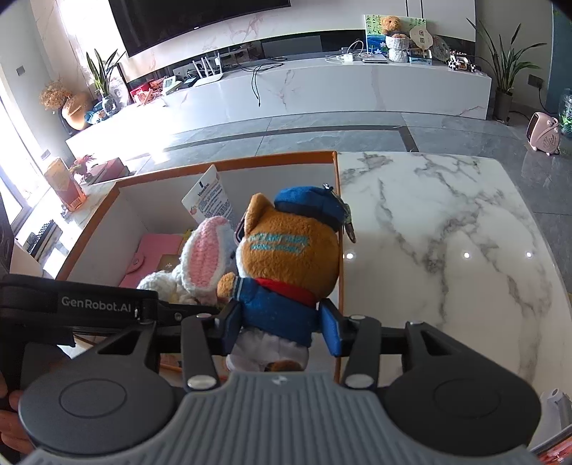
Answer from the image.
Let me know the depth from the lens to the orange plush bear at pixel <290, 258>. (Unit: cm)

13 centimetres

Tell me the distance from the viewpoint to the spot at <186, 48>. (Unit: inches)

55 inches

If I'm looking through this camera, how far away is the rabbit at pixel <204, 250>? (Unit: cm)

17 centimetres

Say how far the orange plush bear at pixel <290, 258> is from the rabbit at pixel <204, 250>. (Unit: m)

0.07 metres

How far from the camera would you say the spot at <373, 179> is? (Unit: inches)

15 inches

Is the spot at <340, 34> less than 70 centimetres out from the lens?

No

